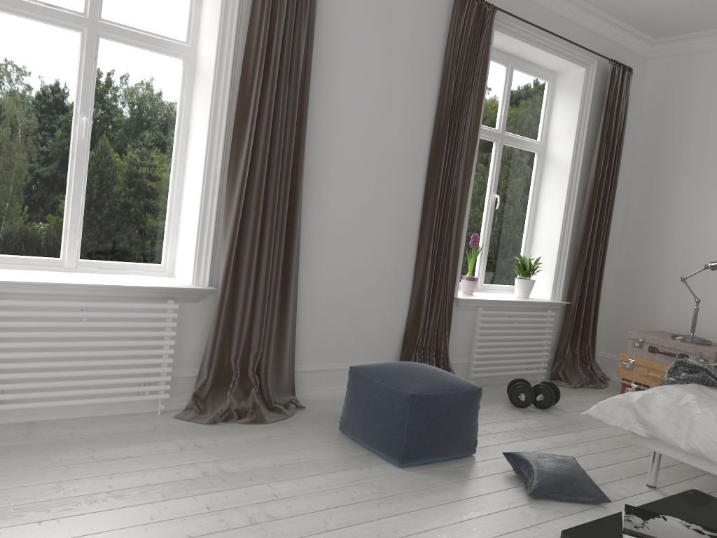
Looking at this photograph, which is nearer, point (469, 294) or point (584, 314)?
point (469, 294)

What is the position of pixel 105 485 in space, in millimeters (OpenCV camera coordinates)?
(-978, 837, 2399)

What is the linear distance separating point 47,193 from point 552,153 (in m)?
3.94

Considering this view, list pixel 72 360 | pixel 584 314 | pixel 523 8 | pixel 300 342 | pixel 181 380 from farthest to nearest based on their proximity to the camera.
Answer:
pixel 584 314 → pixel 523 8 → pixel 300 342 → pixel 181 380 → pixel 72 360

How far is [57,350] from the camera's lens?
9.81 feet

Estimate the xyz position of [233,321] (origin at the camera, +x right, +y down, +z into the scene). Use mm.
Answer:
(-684, 289, 3400)

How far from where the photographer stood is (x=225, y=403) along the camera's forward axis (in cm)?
331

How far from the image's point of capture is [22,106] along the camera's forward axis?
10.1 feet

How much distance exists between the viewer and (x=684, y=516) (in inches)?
79.7

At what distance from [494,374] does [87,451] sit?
3015 millimetres

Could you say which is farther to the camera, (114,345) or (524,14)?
(524,14)

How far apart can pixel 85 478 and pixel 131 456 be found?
28 centimetres

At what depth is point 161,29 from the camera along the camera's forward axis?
134 inches

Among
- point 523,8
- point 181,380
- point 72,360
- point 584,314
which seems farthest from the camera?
point 584,314

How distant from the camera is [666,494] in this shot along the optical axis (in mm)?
3041

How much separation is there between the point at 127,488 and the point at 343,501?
2.77 ft

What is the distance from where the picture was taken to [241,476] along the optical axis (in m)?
2.63

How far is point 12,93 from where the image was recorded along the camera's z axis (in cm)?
305

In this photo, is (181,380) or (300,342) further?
(300,342)

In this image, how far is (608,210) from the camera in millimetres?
5304

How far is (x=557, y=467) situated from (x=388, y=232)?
1.83 m

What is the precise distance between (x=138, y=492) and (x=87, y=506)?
198 mm

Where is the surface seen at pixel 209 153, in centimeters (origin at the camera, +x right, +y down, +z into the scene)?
(-80, -62, 332)
